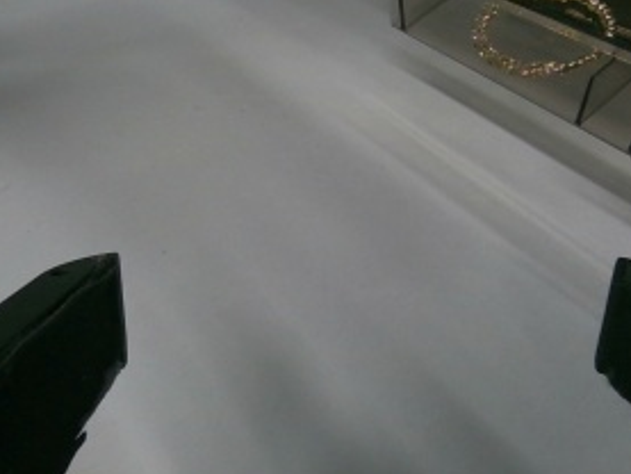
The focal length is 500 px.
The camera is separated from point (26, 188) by 8.4 in.
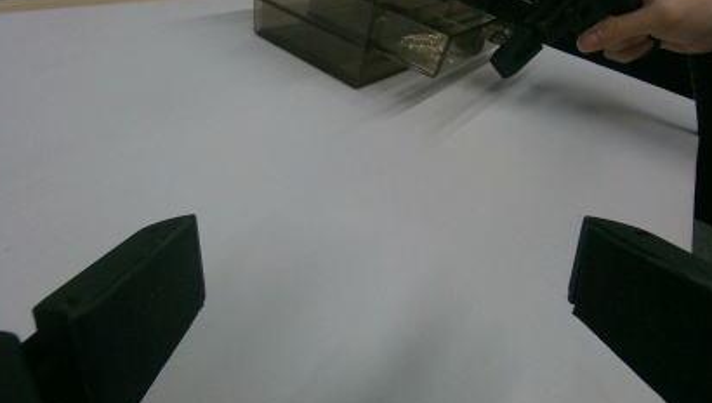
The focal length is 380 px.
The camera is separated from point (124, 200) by 7.4 in.
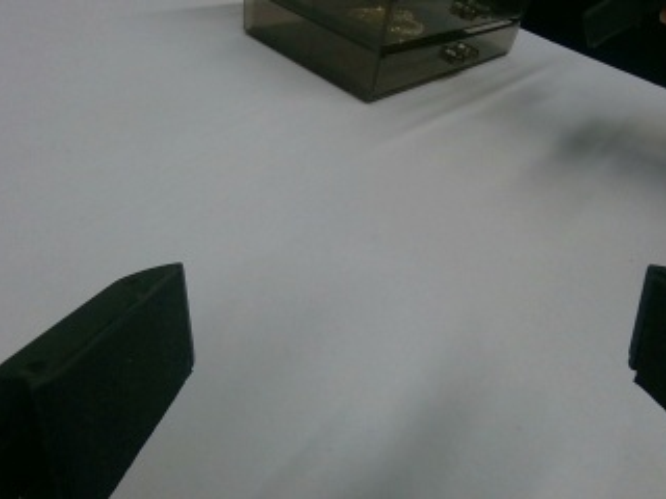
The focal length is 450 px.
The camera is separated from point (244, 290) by 7.2 in.
